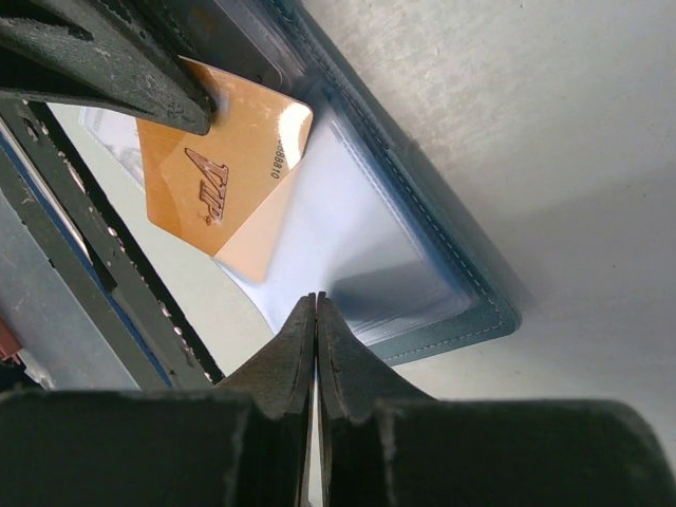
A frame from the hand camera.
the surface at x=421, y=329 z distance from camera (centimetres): 13.5
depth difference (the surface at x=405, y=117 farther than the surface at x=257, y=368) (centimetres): 2.9
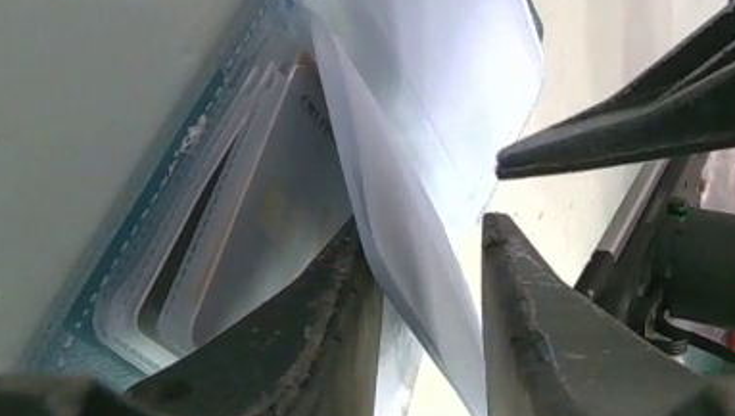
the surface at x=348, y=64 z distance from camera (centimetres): 15.8
